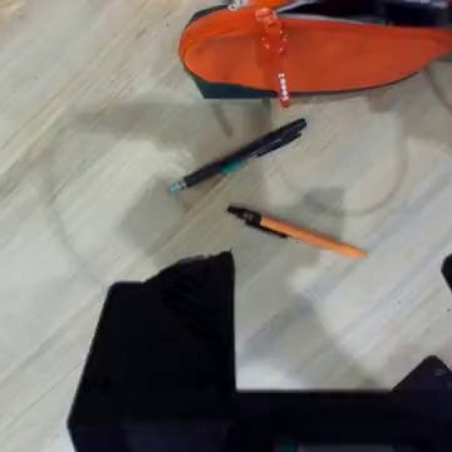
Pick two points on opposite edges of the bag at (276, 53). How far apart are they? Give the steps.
Real span: about 22.1 cm
Endpoints: (180, 53), (447, 53)
Span in pixels = 447 - 180 = 267 px
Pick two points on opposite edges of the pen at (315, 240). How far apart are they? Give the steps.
Real span: about 14.5 cm
Endpoints: (227, 210), (363, 257)
Span in pixels = sqrt((363 - 227)^2 + (257 - 210)^2) = 144 px
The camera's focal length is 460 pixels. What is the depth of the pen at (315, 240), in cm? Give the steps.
Depth = focal length * real span / span in pixels = 460 * 14.5 / 144 = 46.3 cm
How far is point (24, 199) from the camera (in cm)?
41.8
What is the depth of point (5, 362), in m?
0.436
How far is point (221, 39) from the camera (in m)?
0.343
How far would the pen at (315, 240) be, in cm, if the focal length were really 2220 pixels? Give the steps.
Depth = focal length * real span / span in pixels = 2220 * 14.5 / 144 = 223.5 cm
